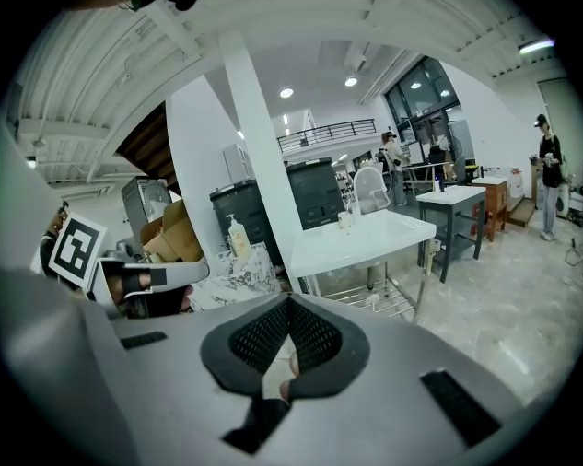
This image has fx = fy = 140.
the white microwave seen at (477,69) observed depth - Not in frame
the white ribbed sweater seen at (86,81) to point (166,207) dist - No white ribbed sweater in view
white pillar position in the image - (259,152)
depth to the white sink table seen at (361,240) - 0.64 meters
